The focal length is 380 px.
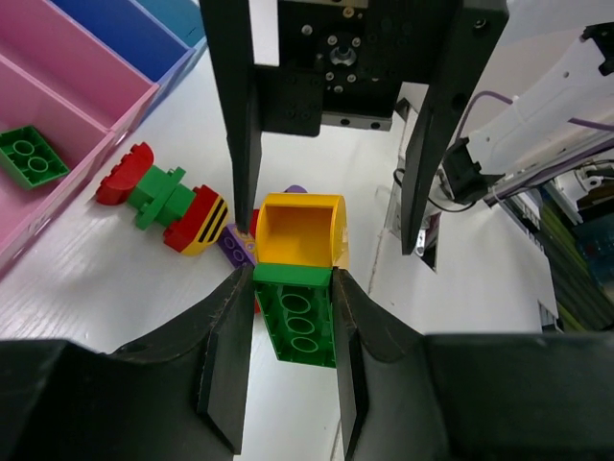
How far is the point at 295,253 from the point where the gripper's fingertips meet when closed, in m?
0.010

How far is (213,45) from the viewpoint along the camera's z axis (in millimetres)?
177

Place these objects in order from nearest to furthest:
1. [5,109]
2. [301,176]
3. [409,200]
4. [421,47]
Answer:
[421,47] < [409,200] < [5,109] < [301,176]

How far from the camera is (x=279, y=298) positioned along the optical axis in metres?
0.150

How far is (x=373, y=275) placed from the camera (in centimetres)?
53.9

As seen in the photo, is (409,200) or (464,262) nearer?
(409,200)

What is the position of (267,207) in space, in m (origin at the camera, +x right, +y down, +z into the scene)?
(-0.018, -0.010, 0.156)

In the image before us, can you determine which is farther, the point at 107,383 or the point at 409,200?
the point at 409,200

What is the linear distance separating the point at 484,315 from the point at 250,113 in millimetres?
655

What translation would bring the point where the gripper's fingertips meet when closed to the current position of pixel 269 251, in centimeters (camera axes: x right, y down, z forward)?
(-1.0, -1.0, 0.5)

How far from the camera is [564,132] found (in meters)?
0.719

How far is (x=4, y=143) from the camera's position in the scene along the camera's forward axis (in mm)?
287

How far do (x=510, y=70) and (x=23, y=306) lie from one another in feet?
2.850

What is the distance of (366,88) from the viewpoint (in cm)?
22.4

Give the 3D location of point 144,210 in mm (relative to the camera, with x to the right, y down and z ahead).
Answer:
(-147, -18, 332)

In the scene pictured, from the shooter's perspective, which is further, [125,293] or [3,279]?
[125,293]

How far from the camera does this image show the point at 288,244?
0.153 m

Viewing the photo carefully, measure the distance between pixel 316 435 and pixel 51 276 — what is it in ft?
0.930

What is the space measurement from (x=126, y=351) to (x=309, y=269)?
8.1 centimetres

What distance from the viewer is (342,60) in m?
0.207

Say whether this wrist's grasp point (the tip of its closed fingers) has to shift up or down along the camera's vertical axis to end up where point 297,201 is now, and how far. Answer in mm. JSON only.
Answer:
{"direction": "up", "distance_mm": 31}

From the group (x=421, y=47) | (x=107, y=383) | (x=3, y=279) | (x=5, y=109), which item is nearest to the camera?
(x=107, y=383)

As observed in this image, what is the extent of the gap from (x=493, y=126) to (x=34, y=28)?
0.525 m

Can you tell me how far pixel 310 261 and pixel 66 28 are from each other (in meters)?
0.316

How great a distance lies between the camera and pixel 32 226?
0.243 metres

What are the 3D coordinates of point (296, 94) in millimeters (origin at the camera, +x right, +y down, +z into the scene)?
(-8, -80, 221)

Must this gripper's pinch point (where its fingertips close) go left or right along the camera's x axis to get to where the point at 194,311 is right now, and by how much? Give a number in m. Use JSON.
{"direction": "left", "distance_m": 0.024}
